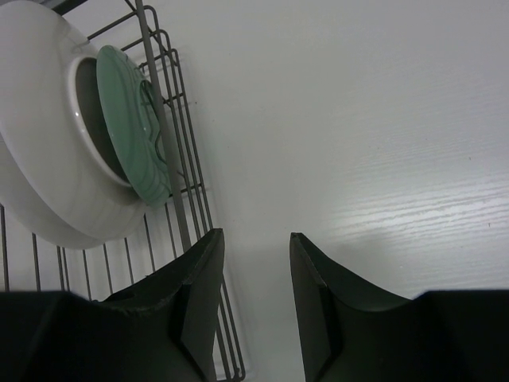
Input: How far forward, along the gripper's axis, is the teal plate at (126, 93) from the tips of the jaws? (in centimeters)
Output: ~14.4 centimeters
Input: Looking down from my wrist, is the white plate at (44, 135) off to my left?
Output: yes
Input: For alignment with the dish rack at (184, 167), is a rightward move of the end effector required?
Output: no
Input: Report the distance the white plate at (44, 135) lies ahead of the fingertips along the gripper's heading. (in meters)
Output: ~0.081 meters
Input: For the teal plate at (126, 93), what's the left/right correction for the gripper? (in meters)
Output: 0.103 meters left
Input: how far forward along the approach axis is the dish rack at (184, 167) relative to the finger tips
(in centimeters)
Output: ~17.0 centimeters
